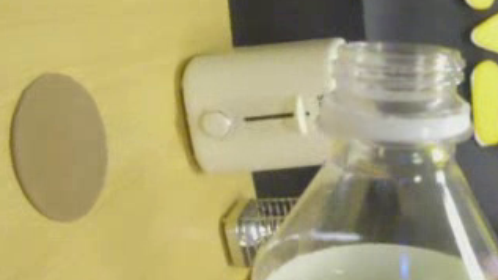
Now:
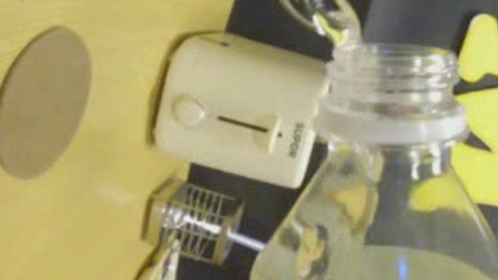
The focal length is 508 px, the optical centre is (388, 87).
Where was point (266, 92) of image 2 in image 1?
[280, 79]
